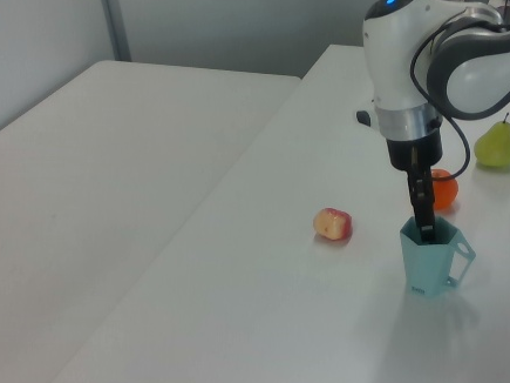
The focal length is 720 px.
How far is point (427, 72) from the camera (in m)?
0.914
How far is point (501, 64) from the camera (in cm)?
79.5
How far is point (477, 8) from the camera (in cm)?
88.1
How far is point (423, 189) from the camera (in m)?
0.998
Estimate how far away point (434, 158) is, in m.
0.986
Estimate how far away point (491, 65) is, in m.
0.795
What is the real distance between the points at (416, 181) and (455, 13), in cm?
23.4
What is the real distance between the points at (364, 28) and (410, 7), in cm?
6.7
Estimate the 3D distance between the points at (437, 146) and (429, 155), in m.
0.018
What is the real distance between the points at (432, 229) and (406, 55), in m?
0.268
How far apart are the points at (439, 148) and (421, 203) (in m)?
0.080
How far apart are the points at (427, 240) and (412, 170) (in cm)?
11.7
